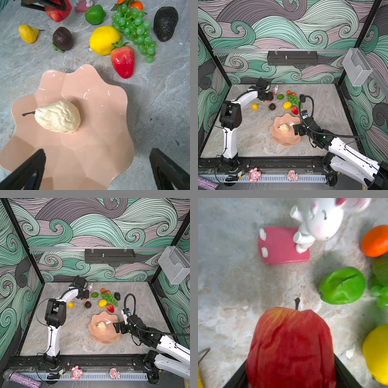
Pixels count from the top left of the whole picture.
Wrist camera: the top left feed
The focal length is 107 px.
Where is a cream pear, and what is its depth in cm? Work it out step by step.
Pixel: (58, 116)
Edge pixels: (51, 104), (51, 130)
Apparent span = 130 - 104 = 26 px
Physical span ≈ 4.8 cm
Depth = focal length · physical span / apparent span = 107 · 4.8 / 26 = 19.8 cm
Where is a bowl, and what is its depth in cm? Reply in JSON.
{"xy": [105, 148], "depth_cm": 20.7}
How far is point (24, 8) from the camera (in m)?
0.505
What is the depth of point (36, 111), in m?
0.194
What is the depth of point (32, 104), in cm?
24.6
